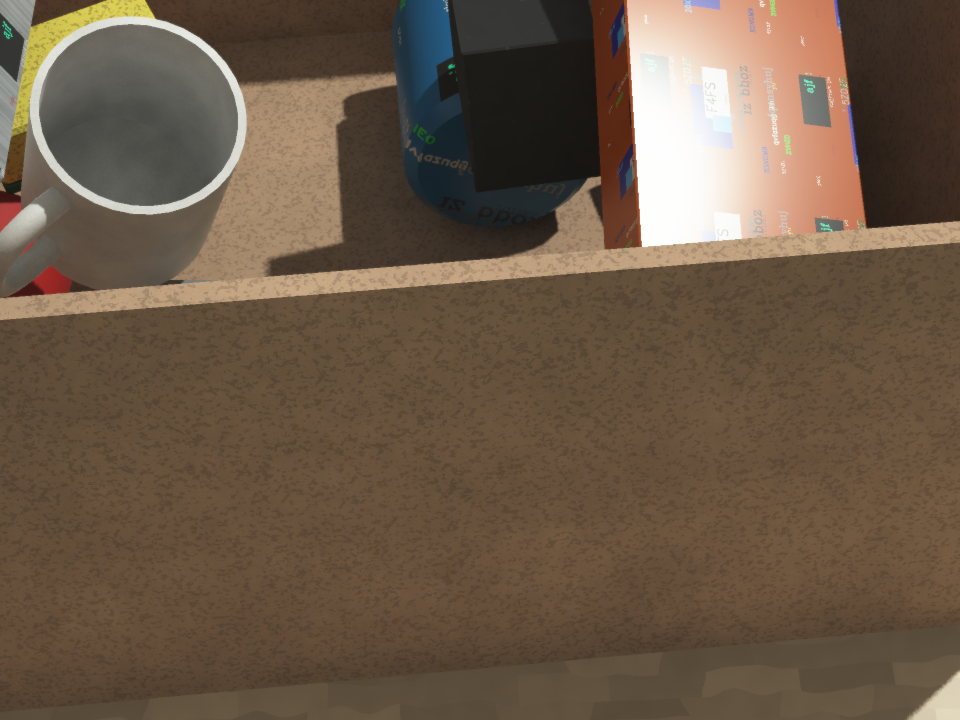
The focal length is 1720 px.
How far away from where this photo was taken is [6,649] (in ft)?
2.059

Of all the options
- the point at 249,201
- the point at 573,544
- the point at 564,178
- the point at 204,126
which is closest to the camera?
the point at 573,544

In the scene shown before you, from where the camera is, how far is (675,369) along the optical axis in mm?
541

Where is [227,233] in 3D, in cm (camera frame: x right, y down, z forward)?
(-12.1, -6.1, 82.3)

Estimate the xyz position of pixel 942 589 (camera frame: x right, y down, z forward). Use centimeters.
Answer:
(17.7, 8.8, 65.6)

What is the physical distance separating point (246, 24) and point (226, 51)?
18 millimetres

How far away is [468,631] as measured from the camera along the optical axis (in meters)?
0.647

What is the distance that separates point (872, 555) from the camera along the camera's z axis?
633 millimetres

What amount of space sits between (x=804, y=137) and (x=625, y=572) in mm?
169

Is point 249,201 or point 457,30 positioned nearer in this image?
point 457,30

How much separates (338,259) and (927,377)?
1.099 ft

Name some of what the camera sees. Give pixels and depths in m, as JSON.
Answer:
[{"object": "mug", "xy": [124, 146], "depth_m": 0.677}]

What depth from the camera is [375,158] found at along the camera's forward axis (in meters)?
0.855

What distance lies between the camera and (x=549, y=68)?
0.661 metres

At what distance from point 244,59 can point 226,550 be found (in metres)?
0.387

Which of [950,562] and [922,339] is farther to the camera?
[950,562]

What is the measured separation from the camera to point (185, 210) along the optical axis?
0.593 metres

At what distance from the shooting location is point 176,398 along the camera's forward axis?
529mm
